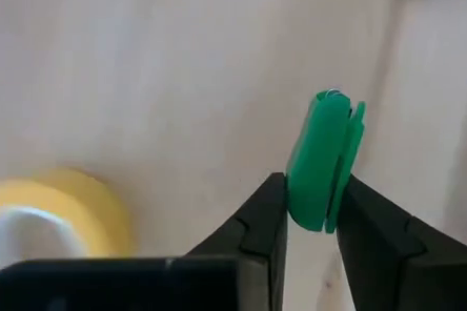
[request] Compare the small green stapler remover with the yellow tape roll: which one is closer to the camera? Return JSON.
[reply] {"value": "small green stapler remover"}
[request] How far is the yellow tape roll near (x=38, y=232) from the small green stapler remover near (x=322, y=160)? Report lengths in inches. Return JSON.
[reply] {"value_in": 4.3}
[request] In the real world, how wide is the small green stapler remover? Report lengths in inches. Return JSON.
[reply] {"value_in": 0.7}
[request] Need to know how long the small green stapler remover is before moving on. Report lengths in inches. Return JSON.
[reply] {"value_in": 1.5}
